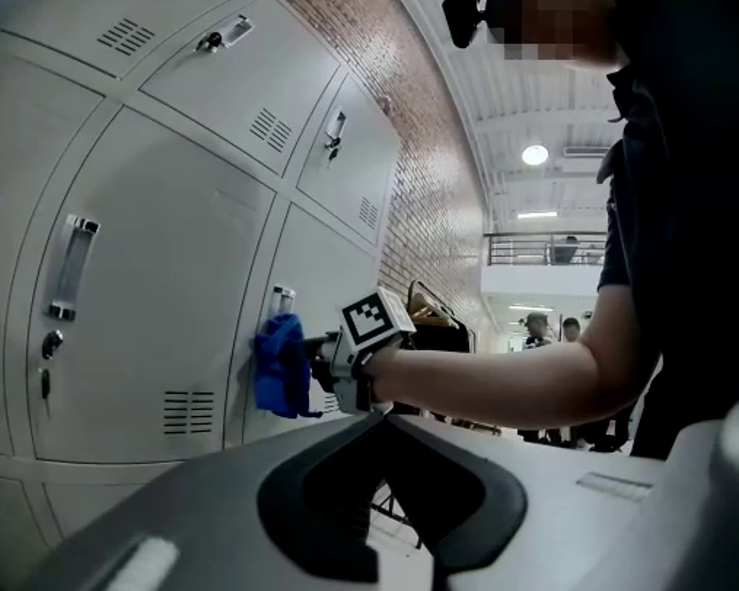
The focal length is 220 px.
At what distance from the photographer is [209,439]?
0.240 metres

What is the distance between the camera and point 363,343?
0.255 meters

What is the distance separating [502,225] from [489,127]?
244.2cm

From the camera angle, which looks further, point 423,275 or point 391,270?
point 423,275

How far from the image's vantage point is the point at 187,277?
23.6cm

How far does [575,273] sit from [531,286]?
0.965m

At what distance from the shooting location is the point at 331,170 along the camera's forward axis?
432mm

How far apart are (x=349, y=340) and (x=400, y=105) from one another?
2.172m

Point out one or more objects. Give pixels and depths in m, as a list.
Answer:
- cloth (279,367): 0.302 m

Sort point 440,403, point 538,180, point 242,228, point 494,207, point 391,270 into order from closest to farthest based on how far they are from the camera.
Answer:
point 440,403
point 242,228
point 391,270
point 538,180
point 494,207

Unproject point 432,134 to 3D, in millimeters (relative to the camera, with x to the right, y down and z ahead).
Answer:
(680, -1828, 2144)

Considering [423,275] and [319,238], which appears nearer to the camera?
[319,238]

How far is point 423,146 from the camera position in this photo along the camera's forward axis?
193.6 centimetres

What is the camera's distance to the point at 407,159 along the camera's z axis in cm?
166.3

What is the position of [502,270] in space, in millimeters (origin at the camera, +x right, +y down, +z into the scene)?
(2888, -576, 4333)

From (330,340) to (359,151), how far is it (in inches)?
18.82

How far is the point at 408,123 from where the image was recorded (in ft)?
5.576

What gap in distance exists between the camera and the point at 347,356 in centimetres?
25.8
